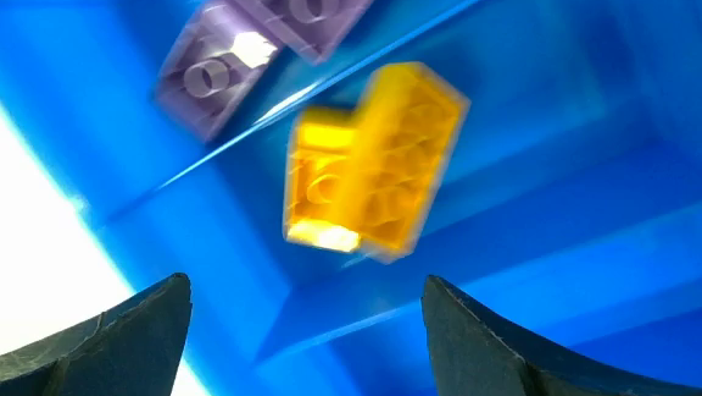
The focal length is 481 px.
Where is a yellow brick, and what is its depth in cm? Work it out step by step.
Position in the image: (376, 162)
Edges: (352, 142), (440, 177)
Size in the image = √((440 - 352)² + (177 - 142)²) = 95 px
Actual size ≈ 3.6 cm
Depth = focal length · actual size / size in the image = 481 · 3.6 / 95 = 18.2 cm
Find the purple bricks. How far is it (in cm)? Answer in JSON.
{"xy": [269, 10], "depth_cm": 18.0}
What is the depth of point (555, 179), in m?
0.200
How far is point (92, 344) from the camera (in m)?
0.091
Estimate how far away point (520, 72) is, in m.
0.187
